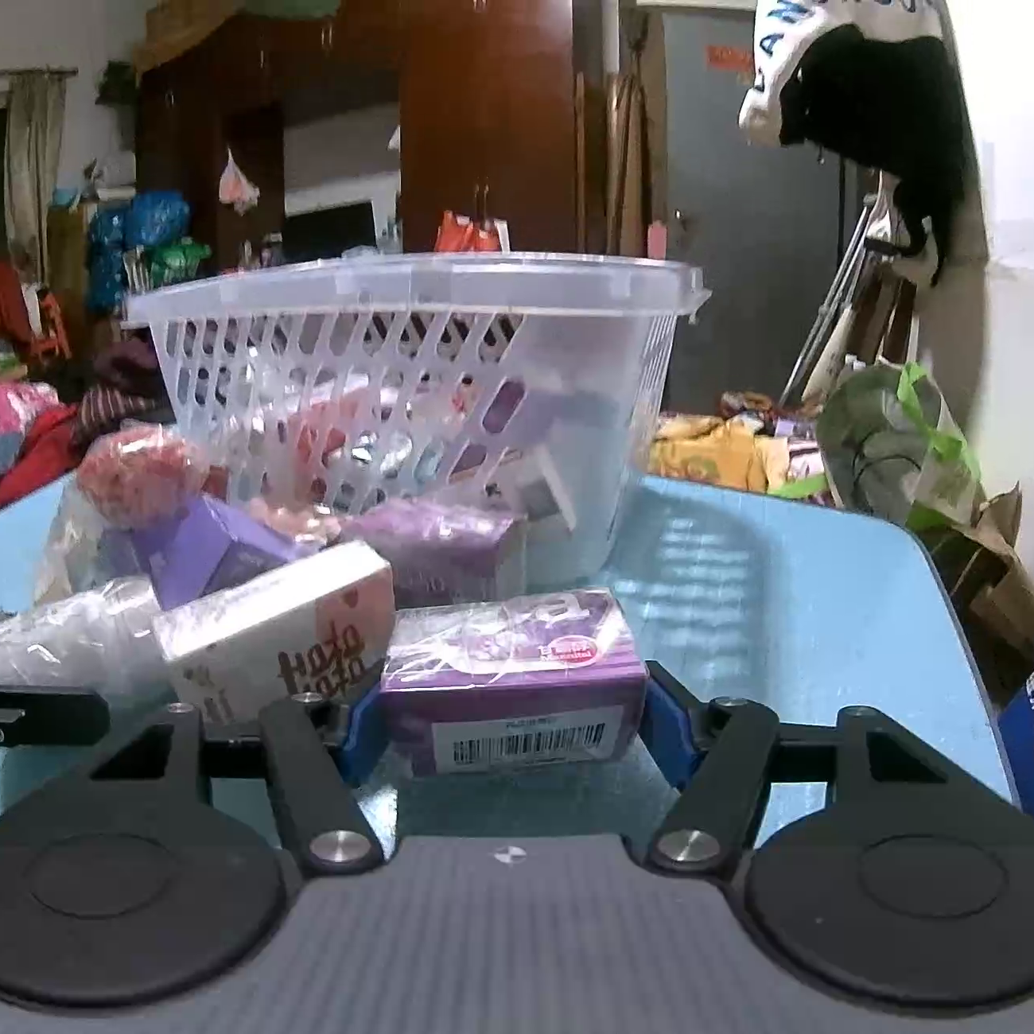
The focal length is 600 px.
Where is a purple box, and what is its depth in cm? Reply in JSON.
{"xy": [527, 680], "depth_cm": 11.5}
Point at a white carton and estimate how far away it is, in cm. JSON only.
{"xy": [311, 626], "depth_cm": 15.4}
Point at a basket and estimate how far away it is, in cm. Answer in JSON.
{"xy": [347, 386], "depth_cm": 22.4}
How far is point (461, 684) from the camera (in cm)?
11.5
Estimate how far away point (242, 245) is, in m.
2.81
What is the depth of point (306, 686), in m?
0.16
